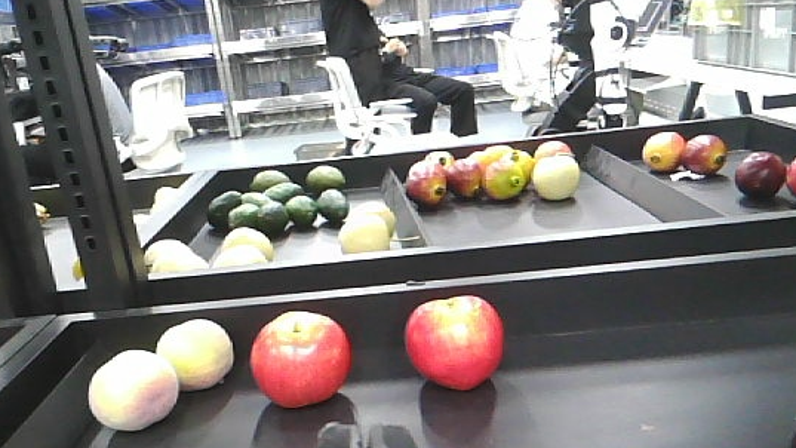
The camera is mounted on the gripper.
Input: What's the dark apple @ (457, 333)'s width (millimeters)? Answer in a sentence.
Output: The real-world width of the dark apple @ (457, 333) is close to 94 millimeters.
